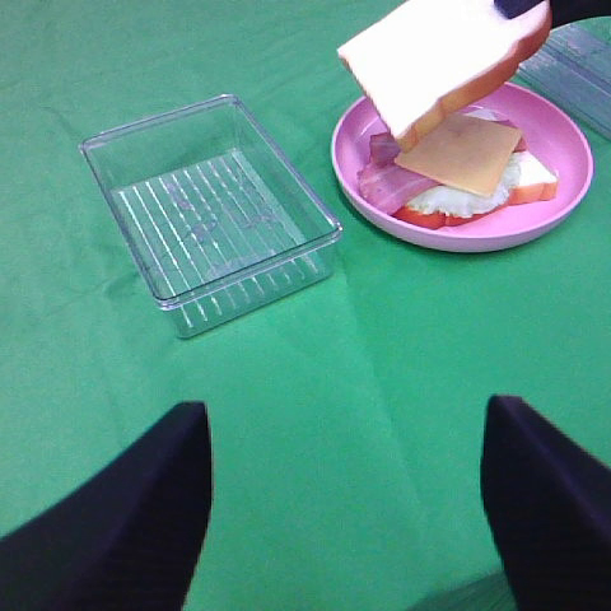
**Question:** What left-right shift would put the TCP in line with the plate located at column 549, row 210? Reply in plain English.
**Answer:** Estimate: 6.6 inches to the right.

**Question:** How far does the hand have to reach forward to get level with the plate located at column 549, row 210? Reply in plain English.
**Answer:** Close to 15.0 inches.

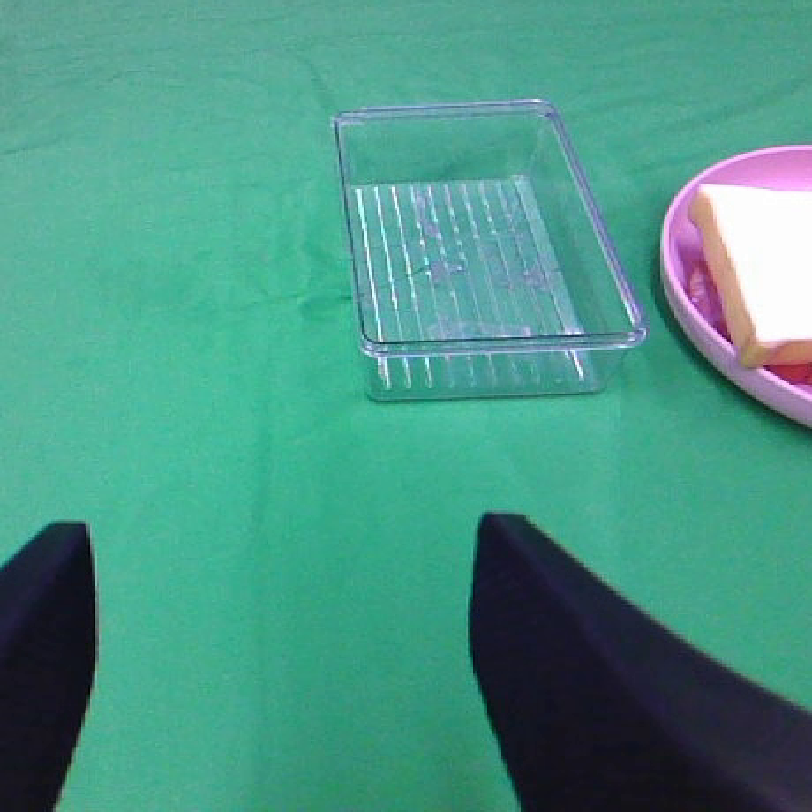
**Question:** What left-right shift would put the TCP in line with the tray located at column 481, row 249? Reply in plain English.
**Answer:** Estimate: 4.9 inches to the right.

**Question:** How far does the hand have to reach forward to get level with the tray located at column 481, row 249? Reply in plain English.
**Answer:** Close to 15.5 inches.

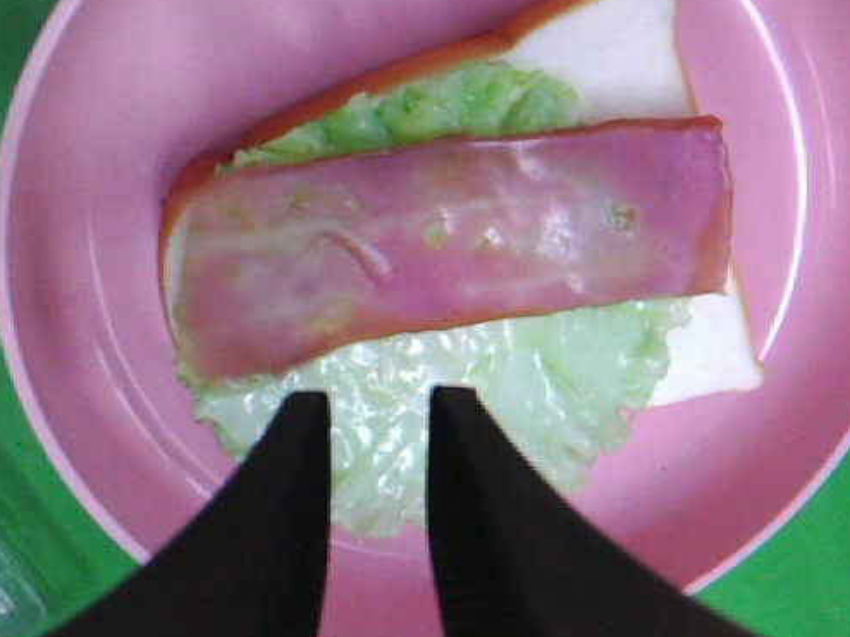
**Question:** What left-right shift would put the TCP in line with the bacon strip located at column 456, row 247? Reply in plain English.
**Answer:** Estimate: 0.7 inches to the right.

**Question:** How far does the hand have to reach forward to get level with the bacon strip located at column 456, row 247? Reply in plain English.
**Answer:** Close to 2.7 inches.

